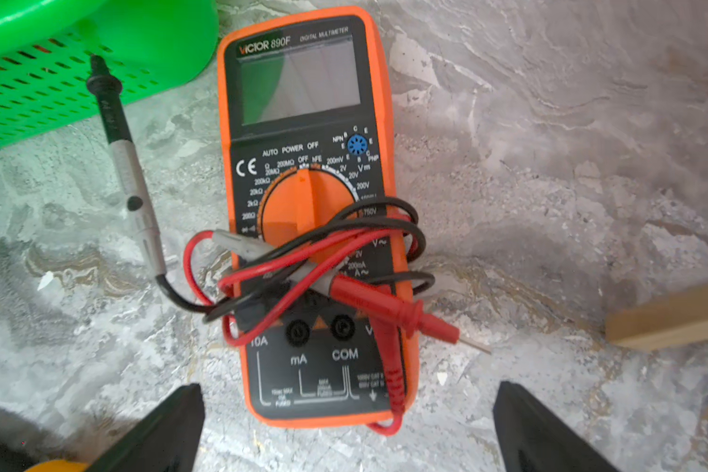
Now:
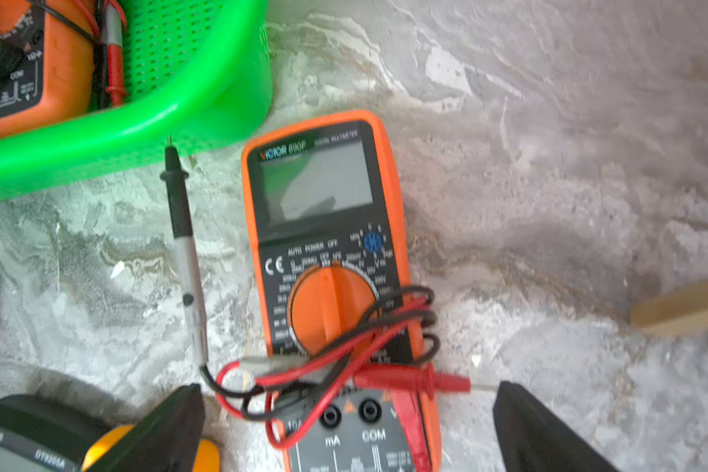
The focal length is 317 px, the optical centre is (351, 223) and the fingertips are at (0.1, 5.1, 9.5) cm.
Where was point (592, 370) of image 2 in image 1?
[565, 387]
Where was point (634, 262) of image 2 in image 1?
[609, 269]
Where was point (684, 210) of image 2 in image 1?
[661, 212]
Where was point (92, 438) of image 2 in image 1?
out of view
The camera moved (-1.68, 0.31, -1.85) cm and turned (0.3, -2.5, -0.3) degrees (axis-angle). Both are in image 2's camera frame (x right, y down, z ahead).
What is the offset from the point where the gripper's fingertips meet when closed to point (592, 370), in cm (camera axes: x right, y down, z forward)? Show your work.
In image 1: (565, 387)
Lens distortion: small
Corrected for the turn = (565, 387) rotated by (-0.3, 2.5, 0.3) degrees = (585, 395)
Shift in y = 395 − 370 = 25 px
Pixels from centre = 395 − 223 = 172 px
Depth = (focal length × move down − pixels from centre × move ahead) / shift = (317 × 0.31 − 172 × (-1.85)) / 25 = (98.27 − (-318.2)) / 25 = 416.47 / 25 = 16.7 cm
Right of the camera ≈ 12.8 cm
Down from the camera ≈ 7.2 cm
Offset = (right, down, depth) − fingertips = (12.8, 7.2, 16.7) − (0.1, 5.1, 9.5) = (12.7, 2.1, 7.2) cm
Would closing now pinch that exact spot? no
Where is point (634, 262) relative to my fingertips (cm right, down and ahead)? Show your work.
In image 1: (609, 269)
Lens distortion: small
Corrected for the turn = (609, 269) rotated by (-0.3, 2.5, 0.3) degrees = (633, 274)
Shift in y = 274 − 262 = 12 px
Pixels from centre = 274 − 223 = 51 px
Depth = (focal length × move down − pixels from centre × move ahead) / shift = (317 × 0.31 − 51 × (-1.85)) / 12 = (98.27 − (-94.35)) / 12 = 192.62 / 12 = 16.1 cm
Right of the camera = (x − centre x) × depth / focal length = (634 − 351) × 16.1 / 317 = 14.4 cm
Down from the camera = (y − centre y) × depth / focal length = (262 − 223) × 16.1 / 317 = 2.0 cm
Offset = (right, down, depth) − fingertips = (14.4, 2.0, 16.1) − (0.1, 5.1, 9.5) = (14.3, -3.1, 6.6) cm
Would closing now pinch that exact spot? no
